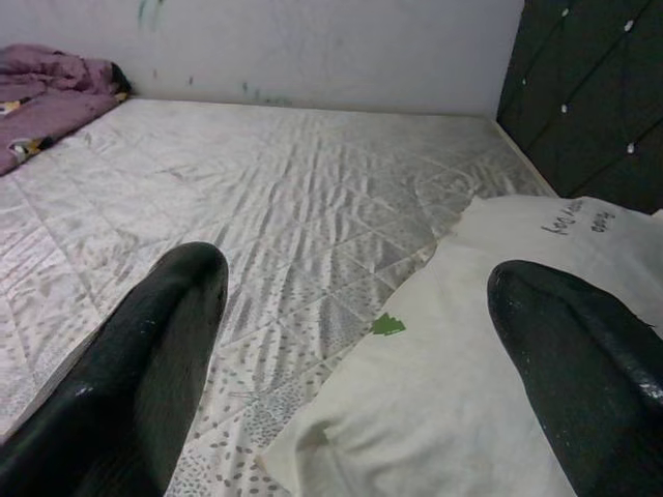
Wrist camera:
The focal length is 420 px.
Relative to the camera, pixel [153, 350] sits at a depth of 6.4 cm.
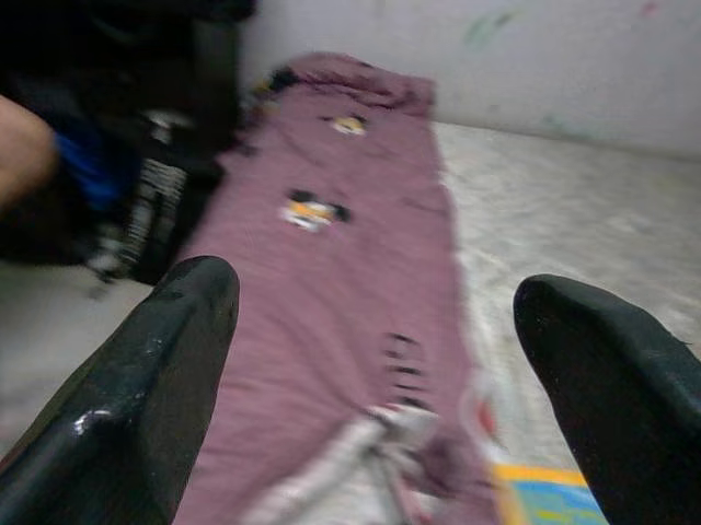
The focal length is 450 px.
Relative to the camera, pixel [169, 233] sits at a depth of 113.1 cm.
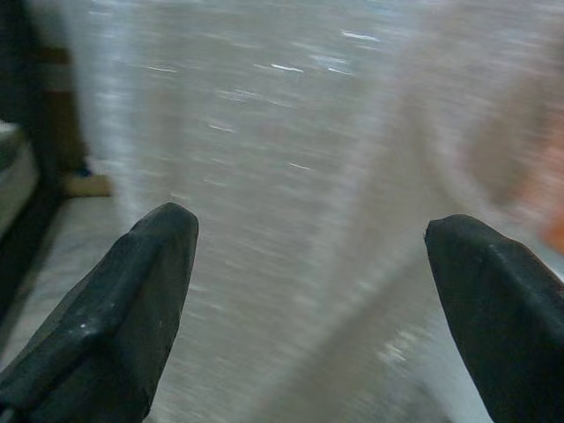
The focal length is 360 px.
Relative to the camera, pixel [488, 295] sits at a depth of 7.3 cm.
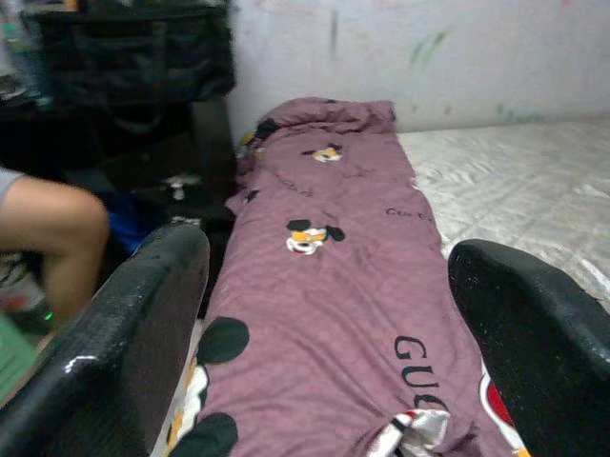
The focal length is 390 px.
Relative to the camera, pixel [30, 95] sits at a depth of 116.3 cm.
